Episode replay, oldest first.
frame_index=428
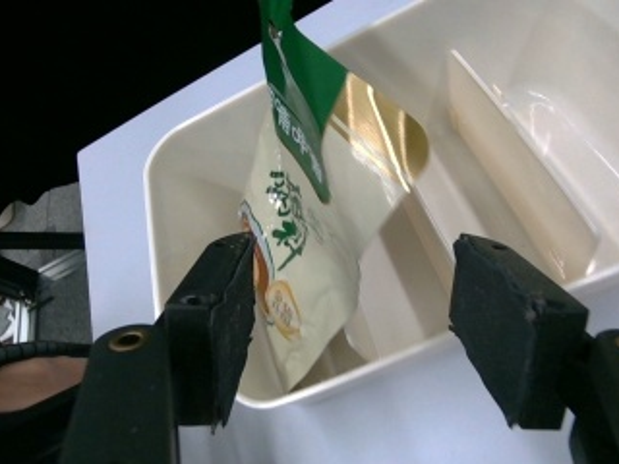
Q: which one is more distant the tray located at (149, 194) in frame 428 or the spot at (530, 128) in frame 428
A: Looks like the spot at (530, 128) in frame 428.
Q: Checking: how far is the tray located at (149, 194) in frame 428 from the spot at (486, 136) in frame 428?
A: I get 17.8 centimetres.
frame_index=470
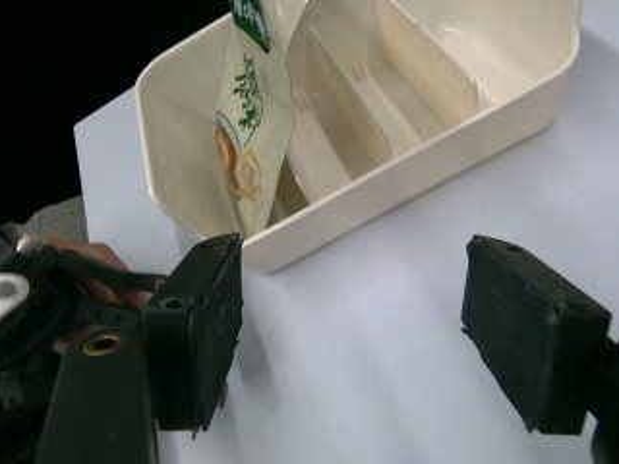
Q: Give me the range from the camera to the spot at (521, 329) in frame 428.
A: About 7.5 centimetres from the camera.
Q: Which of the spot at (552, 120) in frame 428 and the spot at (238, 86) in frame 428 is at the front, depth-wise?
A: I'd say the spot at (552, 120) in frame 428.
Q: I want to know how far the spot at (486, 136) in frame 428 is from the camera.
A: Looks like 22.3 centimetres.
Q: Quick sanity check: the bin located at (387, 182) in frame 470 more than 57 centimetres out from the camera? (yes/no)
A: No.
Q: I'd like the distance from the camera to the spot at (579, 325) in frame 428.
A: About 7.0 centimetres from the camera.
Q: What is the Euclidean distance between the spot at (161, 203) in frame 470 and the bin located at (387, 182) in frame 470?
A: About 11.9 centimetres.
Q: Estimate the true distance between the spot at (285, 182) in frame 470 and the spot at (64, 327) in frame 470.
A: Somewhere around 16.4 centimetres.
